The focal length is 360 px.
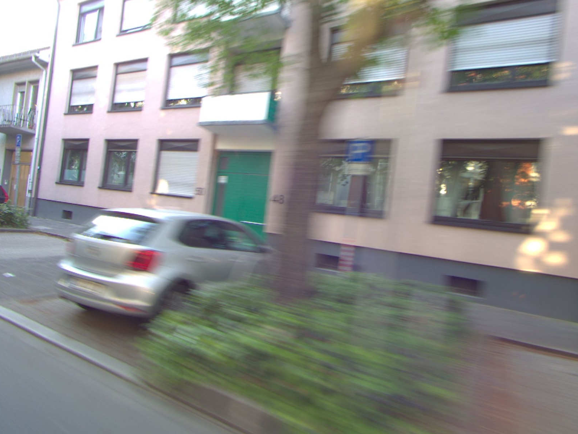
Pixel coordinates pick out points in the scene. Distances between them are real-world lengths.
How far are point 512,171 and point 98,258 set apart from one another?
27.3 ft

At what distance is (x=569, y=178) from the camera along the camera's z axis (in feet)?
22.5

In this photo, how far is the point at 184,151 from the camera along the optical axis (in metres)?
12.8

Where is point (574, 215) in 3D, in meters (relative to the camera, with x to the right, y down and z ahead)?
(5.71, -0.02, 6.81)

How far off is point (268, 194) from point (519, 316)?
6.92m

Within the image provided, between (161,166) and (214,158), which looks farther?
(161,166)

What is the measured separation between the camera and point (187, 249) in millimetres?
4607

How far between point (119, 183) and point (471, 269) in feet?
43.2

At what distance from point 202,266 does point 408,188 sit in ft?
18.1

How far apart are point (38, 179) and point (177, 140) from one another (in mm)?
8947

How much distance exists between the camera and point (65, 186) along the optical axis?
53.3 feet

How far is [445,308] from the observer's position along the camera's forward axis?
573cm

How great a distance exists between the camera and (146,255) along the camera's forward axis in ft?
13.1

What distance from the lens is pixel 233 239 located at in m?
5.49

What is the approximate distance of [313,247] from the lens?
3160 millimetres

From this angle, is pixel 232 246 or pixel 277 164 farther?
pixel 277 164

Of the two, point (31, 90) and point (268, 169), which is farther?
point (31, 90)

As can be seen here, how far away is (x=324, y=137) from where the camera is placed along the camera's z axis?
125 inches

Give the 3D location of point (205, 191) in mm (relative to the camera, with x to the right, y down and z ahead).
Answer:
(-2742, -788, 11977)

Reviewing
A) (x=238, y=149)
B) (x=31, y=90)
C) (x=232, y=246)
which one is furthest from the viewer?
(x=31, y=90)

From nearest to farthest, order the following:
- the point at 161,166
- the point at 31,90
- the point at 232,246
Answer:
the point at 232,246 < the point at 161,166 < the point at 31,90

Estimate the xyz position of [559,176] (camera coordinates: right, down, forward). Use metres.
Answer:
(5.51, -0.79, 6.97)

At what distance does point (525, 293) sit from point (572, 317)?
88 centimetres
